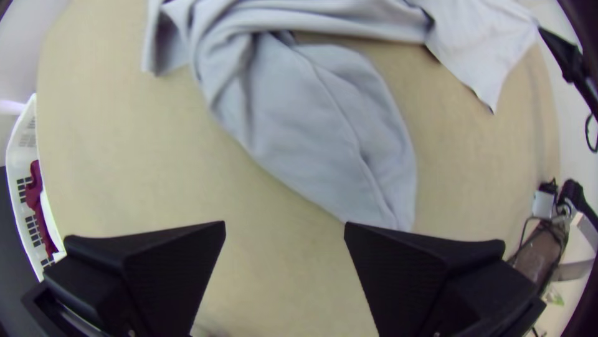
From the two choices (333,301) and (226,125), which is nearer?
(226,125)

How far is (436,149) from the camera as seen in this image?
7.48 inches

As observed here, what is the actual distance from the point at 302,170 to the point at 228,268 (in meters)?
0.132

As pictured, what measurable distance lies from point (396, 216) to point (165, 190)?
23.7 centimetres

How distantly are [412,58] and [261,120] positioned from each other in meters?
0.174

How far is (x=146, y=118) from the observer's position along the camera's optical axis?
18.6cm

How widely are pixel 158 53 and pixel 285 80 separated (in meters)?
0.139

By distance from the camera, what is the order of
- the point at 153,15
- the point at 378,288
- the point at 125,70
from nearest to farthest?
the point at 378,288 → the point at 153,15 → the point at 125,70

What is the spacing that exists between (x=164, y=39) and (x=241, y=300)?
0.978 ft

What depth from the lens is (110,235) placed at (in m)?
0.207

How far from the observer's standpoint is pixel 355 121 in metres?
0.175

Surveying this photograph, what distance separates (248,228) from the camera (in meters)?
0.202

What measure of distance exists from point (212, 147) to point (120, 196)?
136 millimetres

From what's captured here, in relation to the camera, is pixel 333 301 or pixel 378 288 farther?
pixel 333 301

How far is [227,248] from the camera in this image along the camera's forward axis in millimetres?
205

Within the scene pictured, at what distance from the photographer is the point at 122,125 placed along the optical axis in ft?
0.614

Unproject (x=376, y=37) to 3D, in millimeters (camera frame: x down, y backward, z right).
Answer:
(-134, -168, 92)

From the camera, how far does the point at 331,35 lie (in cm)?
17.4

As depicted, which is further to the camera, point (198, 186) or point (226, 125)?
point (198, 186)

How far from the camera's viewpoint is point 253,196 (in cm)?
19.7

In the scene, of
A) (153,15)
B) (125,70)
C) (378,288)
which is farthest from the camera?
(125,70)

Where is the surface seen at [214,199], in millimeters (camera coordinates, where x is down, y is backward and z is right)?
(26, -198, -66)

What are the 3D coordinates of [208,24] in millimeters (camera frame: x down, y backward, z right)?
(-118, -134, -60)
